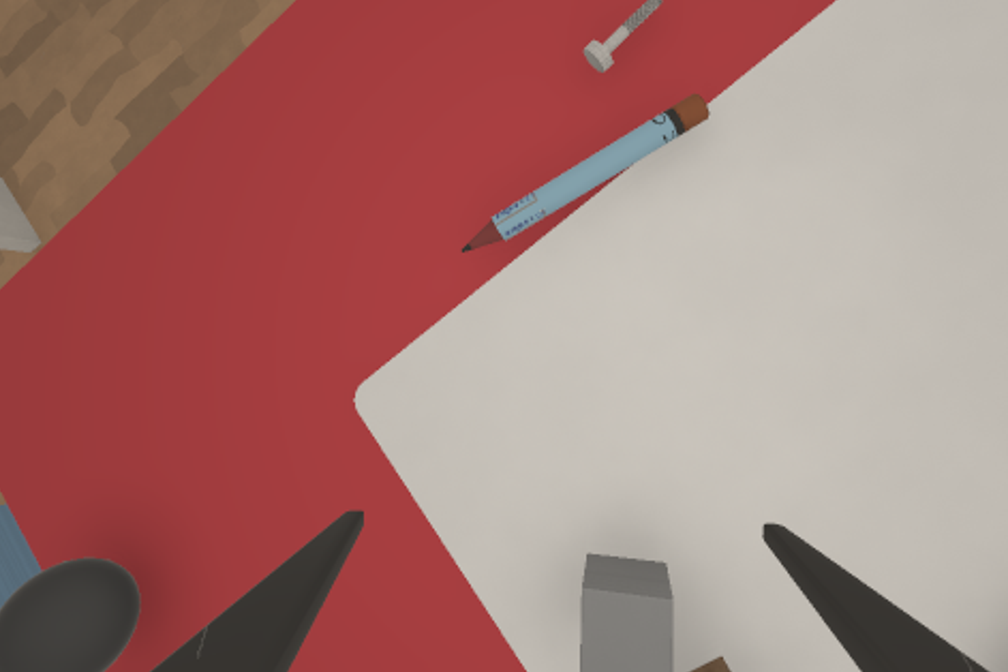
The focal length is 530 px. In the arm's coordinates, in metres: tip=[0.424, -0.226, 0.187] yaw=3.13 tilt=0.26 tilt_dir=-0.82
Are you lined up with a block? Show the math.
Block: pixel (625, 621)
Spot straight below the gripper: (594, 420)
Gap right in the picture ≈ 0.015 m
Gap up in the picture ≈ -0.068 m
Picture right, in the arm's axes = (cos(yaw), sin(yaw)) = (cos(3.13), sin(3.13)) = (-1.000, 0.012)
Picture up, in the arm's axes = (-sin(yaw), cos(yaw)) = (-0.012, -1.000)
Move = gap right · picture right + gap up · picture up = 0.015 · (-1.000, 0.012) + (-0.068) · (-0.012, -1.000) = (-0.014, 0.068) m
New position = tip + move = (0.424, -0.226) + (-0.014, 0.068) = (0.410, -0.158) m
Distance to move = √((-0.014)² + 0.068²) = 0.069 m
Lined up (within 0.02 m)? 0.069 ≥ 0.02, so no
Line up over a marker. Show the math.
Marker: pixel (593, 172)
Spot straight below the gripper: (594, 420)
Gap right in the picture ≈ 0.000 m
Gap up in the picture ≈ 0.113 m
Picture right, in the arm's axes = (cos(yaw), sin(yaw)) = (cos(3.13), sin(3.13)) = (-1.000, 0.012)
Picture up, in the arm's axes = (-sin(yaw), cos(yaw)) = (-0.012, -1.000)
Move = gap right · picture right + gap up · picture up = 0.000 · (-1.000, 0.012) + 0.113 · (-0.012, -1.000) = (-0.001, -0.113) m
New position = tip + move = (0.424, -0.226) + (-0.001, -0.113) = (0.423, -0.339) m
Distance to move = √((-0.001)² + (-0.113)²) = 0.113 m
Lined up before the move (within 0.02 m)? 0.113 ≥ 0.02, so no
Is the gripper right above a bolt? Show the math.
Bolt: pixel (600, 54)
Spot straight below the gripper: (594, 420)
Gap right in the picture ≈ 0.002 m
Gap up in the picture ≈ 0.170 m
Picture right, in the arm's axes = (cos(yaw), sin(yaw)) = (cos(3.13), sin(3.13)) = (-1.000, 0.012)
Picture up, in the arm's axes = (-sin(yaw), cos(yaw)) = (-0.012, -1.000)
Move = gap right · picture right + gap up · picture up = 0.002 · (-1.000, 0.012) + 0.170 · (-0.012, -1.000) = (-0.004, -0.170) m
New position = tip + move = (0.424, -0.226) + (-0.004, -0.170) = (0.420, -0.396) m
Distance to move = √((-0.004)² + (-0.170)²) = 0.170 m
Lined up (within 0.02 m)? 0.170 ≥ 0.02, so no
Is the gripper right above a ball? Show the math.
Ball: pixel (65, 623)
Spot straight below the gripper: (594, 420)
Gap right in the picture ≈ -0.228 m
Gap up in the picture ≈ -0.094 m
Picture right, in the arm's axes = (cos(yaw), sin(yaw)) = (cos(3.13), sin(3.13)) = (-1.000, 0.012)
Picture up, in the arm's axes = (-sin(yaw), cos(yaw)) = (-0.012, -1.000)
Move = gap right · picture right + gap up · picture up = -0.228 · (-1.000, 0.012) + (-0.094) · (-0.012, -1.000) = (0.229, 0.091) m
New position = tip + move = (0.424, -0.226) + (0.229, 0.091) = (0.653, -0.135) m
Distance to move = √(0.229² + 0.091²) = 0.246 m
Lined up (within 0.02 m)? 0.246 ≥ 0.02, so no
